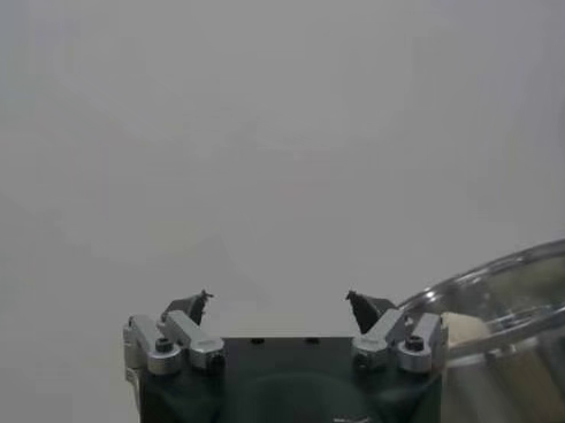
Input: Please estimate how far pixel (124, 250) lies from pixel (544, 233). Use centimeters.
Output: 88.9 cm
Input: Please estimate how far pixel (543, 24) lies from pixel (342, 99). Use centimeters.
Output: 62.5 cm
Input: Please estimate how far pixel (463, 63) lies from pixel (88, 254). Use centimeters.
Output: 94.1 cm
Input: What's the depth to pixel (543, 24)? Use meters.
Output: 1.021 m
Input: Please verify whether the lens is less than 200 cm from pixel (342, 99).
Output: yes
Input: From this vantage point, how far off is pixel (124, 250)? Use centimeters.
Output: 67.8 cm
